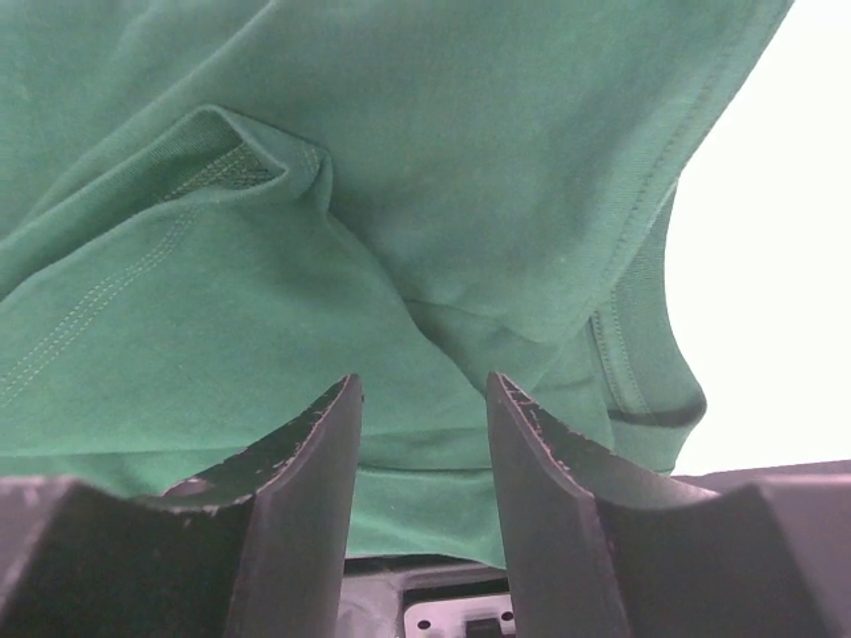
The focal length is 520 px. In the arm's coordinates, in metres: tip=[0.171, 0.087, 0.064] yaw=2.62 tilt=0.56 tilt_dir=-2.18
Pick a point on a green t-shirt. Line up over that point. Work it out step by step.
Green t-shirt: pixel (267, 200)
Going straight down, the gripper lands at: (418, 348)
Error right in the image ≈ -0.041 m
Error up in the image ≈ 0.053 m
Image right, in the arm's axes = (cos(yaw), sin(yaw)) = (cos(2.62), sin(2.62)) = (-0.867, 0.498)
Image up, in the arm's axes = (-sin(yaw), cos(yaw)) = (-0.498, -0.867)
Move = error right · image right + error up · image up = -0.041 · (-0.867, 0.498) + 0.053 · (-0.498, -0.867) = (0.009, -0.066) m
New position = tip + move = (0.171, 0.087) + (0.009, -0.066) = (0.180, 0.021) m
Length of the move = √(0.009² + (-0.066)²) = 0.067 m
Lined up to begin with (within 0.02 m)? 0.067 ≥ 0.02, so no
